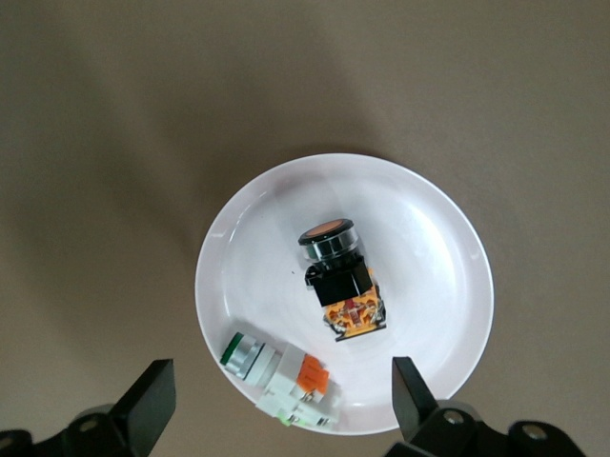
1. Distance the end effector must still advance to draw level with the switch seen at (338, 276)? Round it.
Approximately 5 centimetres.
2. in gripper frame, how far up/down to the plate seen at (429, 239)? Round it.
5 centimetres up.
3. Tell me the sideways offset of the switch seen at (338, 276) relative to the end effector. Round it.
3 centimetres right.
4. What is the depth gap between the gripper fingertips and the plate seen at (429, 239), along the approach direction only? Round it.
Approximately 7 centimetres.
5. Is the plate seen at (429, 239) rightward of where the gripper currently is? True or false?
True.
